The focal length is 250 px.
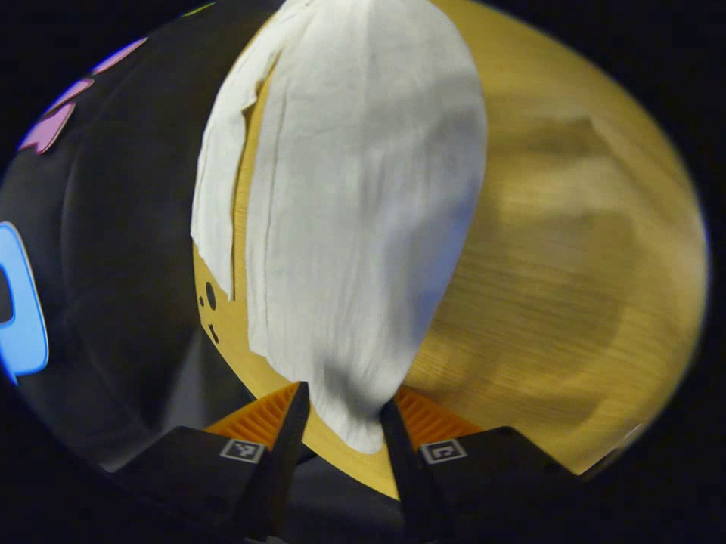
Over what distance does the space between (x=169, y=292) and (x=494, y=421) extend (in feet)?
1.83

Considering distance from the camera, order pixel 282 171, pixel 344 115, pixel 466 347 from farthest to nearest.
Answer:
pixel 282 171 > pixel 344 115 > pixel 466 347

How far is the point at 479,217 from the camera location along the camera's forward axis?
0.316 feet

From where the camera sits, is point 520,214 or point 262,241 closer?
point 520,214

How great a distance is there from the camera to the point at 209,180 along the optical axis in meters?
0.29

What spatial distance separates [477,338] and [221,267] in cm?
31.0

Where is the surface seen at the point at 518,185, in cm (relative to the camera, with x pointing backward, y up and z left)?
(-8.3, 4.2, -6.8)

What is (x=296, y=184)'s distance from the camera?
0.557 feet

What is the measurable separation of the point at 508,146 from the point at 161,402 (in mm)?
707

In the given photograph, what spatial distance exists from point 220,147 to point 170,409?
632 mm

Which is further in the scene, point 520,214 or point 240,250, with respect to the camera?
point 240,250

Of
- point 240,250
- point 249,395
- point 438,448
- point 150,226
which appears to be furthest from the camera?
point 249,395

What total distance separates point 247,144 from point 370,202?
0.21 m

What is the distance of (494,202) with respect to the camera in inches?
3.57

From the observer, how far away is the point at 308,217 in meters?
0.16

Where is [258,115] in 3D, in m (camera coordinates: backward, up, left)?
(-0.200, 0.202, 0.113)

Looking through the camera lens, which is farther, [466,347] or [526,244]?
[466,347]

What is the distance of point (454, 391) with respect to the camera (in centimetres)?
10.7

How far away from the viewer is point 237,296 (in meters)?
0.27

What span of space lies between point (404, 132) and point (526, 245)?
8.7 centimetres

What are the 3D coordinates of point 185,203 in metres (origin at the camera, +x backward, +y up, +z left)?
(-0.376, 0.162, 0.356)

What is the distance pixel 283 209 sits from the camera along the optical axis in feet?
0.57

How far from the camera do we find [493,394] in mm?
94
